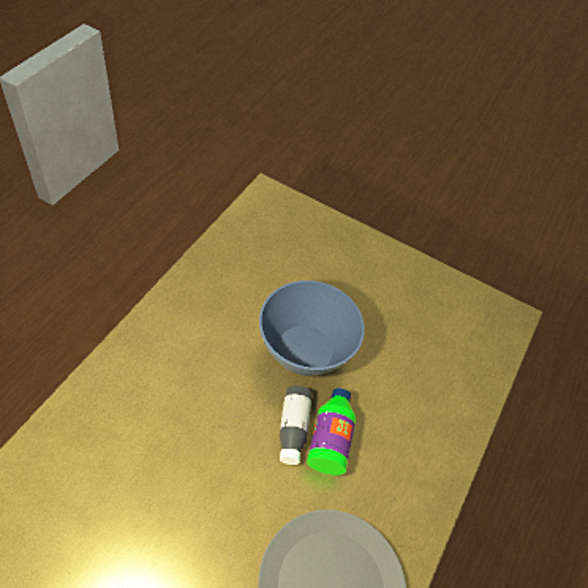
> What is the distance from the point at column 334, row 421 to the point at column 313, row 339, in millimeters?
183 millimetres
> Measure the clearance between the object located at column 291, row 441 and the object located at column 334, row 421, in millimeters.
8 millimetres
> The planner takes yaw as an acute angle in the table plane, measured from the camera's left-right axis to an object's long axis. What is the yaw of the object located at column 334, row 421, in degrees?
77 degrees
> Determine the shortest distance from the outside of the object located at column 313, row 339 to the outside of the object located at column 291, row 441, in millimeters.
19 millimetres
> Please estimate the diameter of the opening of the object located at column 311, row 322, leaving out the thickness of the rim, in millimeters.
162 millimetres
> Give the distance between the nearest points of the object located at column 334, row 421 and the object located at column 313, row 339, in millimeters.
28 millimetres
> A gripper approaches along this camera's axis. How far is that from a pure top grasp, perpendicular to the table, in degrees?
36 degrees
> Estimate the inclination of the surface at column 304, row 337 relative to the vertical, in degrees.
90 degrees
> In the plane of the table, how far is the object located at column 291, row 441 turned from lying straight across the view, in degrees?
83 degrees
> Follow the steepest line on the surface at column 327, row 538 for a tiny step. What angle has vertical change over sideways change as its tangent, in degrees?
2 degrees
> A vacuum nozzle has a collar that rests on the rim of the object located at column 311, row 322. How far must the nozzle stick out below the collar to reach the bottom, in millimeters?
83 millimetres
